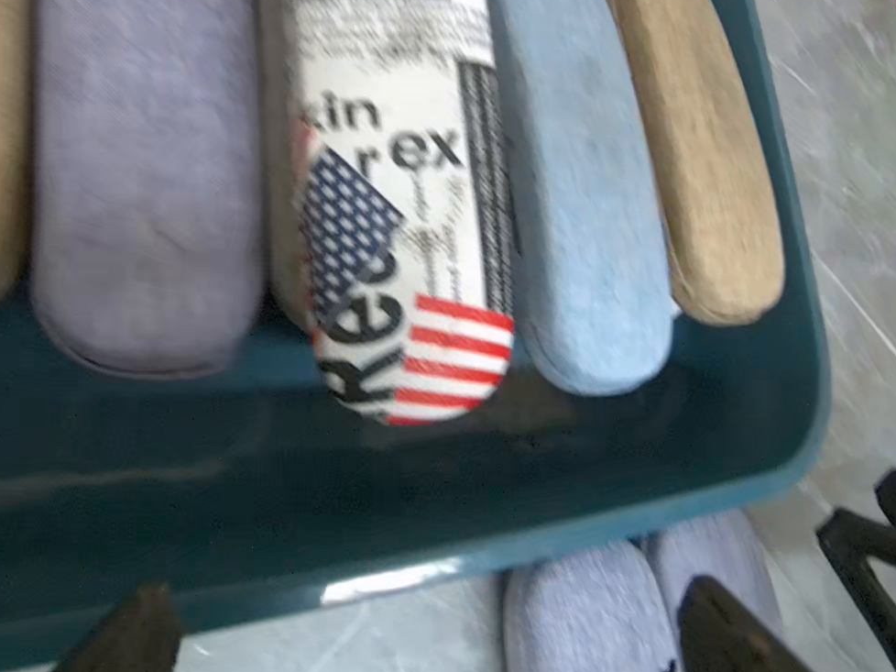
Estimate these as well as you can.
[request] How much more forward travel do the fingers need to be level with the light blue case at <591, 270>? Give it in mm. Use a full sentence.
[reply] Only counting the approach direction, the light blue case at <591, 270> is forward of the fingertip plane by 110 mm.
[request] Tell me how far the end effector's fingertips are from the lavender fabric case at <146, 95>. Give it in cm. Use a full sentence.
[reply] The straight-line distance between the gripper tips and the lavender fabric case at <146, 95> is 14.2 cm.
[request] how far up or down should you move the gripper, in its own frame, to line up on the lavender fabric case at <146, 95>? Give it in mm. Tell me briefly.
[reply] Go 51 mm up.
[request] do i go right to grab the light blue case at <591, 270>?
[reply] yes
